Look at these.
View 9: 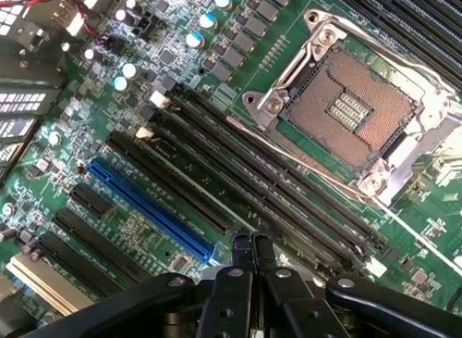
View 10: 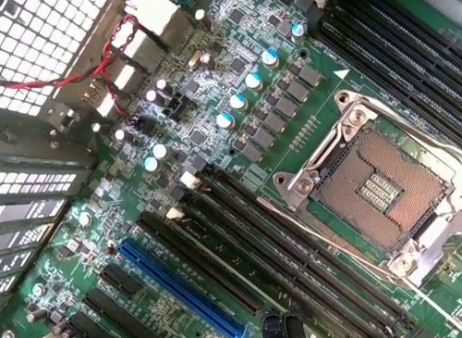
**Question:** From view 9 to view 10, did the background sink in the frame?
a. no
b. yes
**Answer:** b

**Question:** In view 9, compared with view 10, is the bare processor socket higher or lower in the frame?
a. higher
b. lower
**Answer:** a

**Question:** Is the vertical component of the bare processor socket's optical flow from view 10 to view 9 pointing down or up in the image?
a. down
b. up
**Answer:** b

